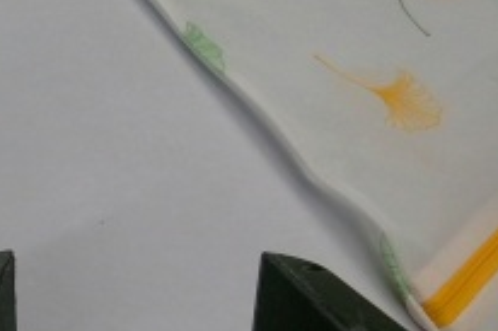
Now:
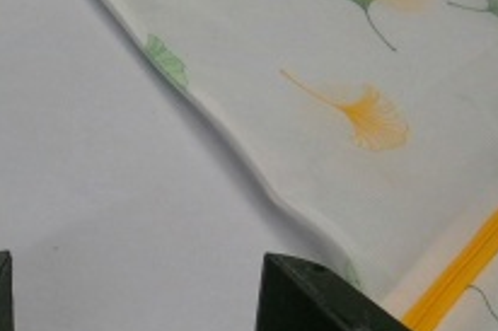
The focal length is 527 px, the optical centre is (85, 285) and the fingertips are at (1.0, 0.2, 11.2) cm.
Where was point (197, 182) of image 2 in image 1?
[233, 162]
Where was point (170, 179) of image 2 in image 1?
[207, 160]
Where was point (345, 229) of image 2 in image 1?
[380, 206]
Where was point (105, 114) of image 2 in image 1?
[144, 99]
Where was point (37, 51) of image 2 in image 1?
[79, 40]
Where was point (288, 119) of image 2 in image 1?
[323, 102]
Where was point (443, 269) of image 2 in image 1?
[478, 246]
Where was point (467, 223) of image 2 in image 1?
out of view
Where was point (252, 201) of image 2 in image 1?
[288, 180]
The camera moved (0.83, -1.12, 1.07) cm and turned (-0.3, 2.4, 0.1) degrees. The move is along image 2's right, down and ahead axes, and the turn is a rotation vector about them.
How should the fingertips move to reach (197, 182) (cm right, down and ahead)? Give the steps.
Match in image 1: (233, 162)
Lens distortion: small
Without the rotation = (233, 162) rotated by (0.3, -2.4, -0.1) degrees = (209, 160)
Shift in y = 160 − 182 = -22 px
Pixels from centre = 160 − 285 = -125 px
Depth = (focal length × move down − pixels from centre × move ahead) ÷ shift = (527 × (-1.12) − (-125) × 1.07) ÷ (-22) = (-590.24 − (-133.75)) ÷ (-22) = -456.49 ÷ (-22) = 20.7 cm
Right of the camera = (x − centre x) × depth ÷ focal length = (197 − 85) × 20.7 ÷ 527 = 4.4 cm
Down from the camera = (y − centre y) × depth ÷ focal length = (182 − 285) × 20.7 ÷ 527 = -4.0 cm
Offset = (right, down, depth) − fingertips = (4.4, -4.0, 20.7) − (1.0, 0.2, 11.2) = (3.4, -4.2, 9.5) cm
Between the fingers? no
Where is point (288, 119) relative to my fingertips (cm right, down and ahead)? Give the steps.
Match in image 1: (323, 102)
Lens distortion: small
Without the rotation = (323, 102) rotated by (0.3, -2.4, -0.1) degrees = (297, 102)
Shift in y = 102 − 119 = -17 px
Pixels from centre = 102 − 285 = -183 px
Depth = (focal length × move down − pixels from centre × move ahead) ÷ shift = (527 × (-1.12) − (-183) × 1.07) ÷ (-17) = (-590.24 − (-195.81)) ÷ (-17) = -394.43 ÷ (-17) = 23.2 cm
Right of the camera = (x − centre x) × depth ÷ focal length = (288 − 85) × 23.2 ÷ 527 = 8.9 cm
Down from the camera = (y − centre y) × depth ÷ focal length = (119 − 285) × 23.2 ÷ 527 = -7.3 cm
Offset = (right, down, depth) − fingertips = (8.9, -7.3, 23.2) − (1.0, 0.2, 11.2) = (7.9, -7.5, 12.0) cm
Between the fingers? no
